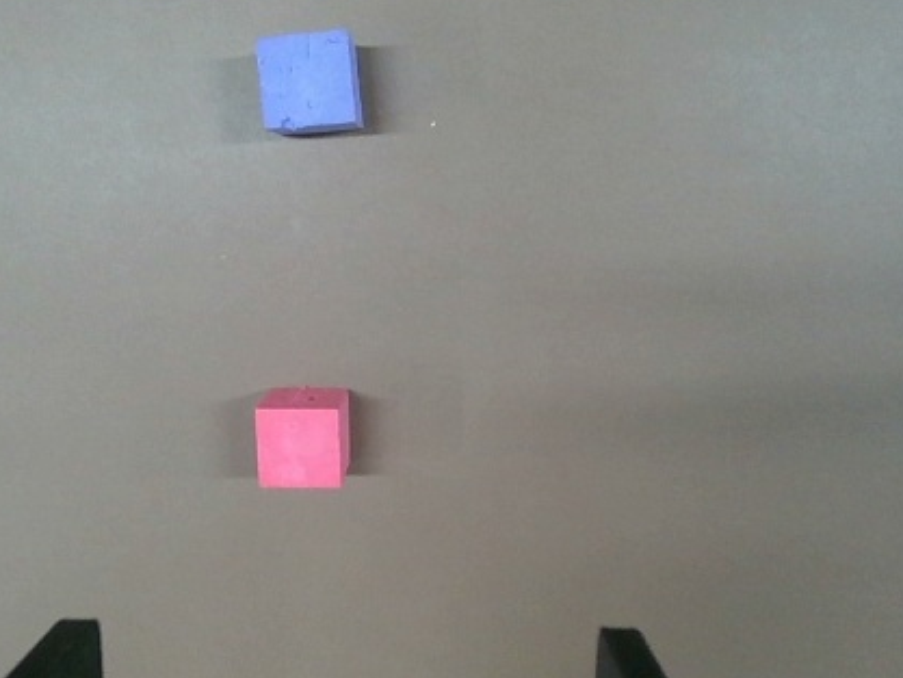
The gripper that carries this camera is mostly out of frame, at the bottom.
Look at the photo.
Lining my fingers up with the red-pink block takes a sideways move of 2.4 inches left.
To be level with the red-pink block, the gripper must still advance 16.9 inches.
